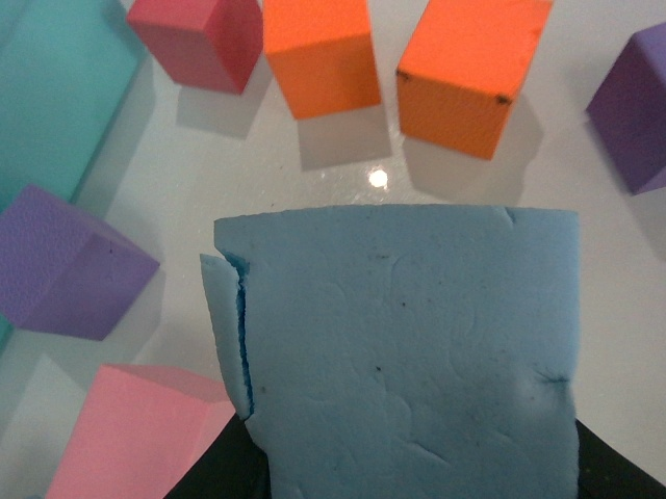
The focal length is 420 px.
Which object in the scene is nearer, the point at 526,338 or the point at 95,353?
the point at 526,338

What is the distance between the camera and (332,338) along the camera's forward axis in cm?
6.4

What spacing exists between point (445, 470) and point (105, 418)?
0.174 m

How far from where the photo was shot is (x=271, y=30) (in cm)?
23.1

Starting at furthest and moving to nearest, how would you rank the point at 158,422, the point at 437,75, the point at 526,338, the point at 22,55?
the point at 22,55 → the point at 437,75 → the point at 158,422 → the point at 526,338

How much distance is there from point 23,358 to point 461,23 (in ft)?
1.119

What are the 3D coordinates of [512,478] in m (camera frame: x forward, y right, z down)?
(0.060, 0.026, 0.033)

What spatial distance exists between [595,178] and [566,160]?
19 mm

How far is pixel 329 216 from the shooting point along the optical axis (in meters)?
0.065

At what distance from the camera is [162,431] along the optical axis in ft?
0.575

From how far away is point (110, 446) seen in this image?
0.178 metres

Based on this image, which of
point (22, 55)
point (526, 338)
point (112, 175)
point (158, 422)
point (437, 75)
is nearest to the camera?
point (526, 338)

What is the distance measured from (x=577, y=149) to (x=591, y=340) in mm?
113

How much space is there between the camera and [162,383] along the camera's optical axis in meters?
0.189

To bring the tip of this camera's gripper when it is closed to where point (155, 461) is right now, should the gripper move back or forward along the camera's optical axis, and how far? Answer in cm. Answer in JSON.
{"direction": "forward", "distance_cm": 7.2}

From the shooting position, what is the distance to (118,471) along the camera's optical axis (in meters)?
0.175

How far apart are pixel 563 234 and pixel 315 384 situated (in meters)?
0.044

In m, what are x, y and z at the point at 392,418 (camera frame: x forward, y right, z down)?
(0.062, 0.009, 0.025)

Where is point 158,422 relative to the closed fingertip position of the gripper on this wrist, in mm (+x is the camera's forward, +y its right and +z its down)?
(77, -83, 50)

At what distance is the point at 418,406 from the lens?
0.062 m

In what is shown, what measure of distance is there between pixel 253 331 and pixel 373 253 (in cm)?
2.3

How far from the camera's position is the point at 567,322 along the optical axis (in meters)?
0.060

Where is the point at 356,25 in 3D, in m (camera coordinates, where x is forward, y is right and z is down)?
(0.222, 0.012, -0.123)

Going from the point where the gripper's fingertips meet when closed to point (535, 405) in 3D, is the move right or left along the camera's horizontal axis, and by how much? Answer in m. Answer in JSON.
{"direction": "right", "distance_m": 0.022}

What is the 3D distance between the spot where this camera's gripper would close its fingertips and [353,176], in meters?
0.184

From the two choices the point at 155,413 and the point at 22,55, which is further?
the point at 22,55

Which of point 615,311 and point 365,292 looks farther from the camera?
point 615,311
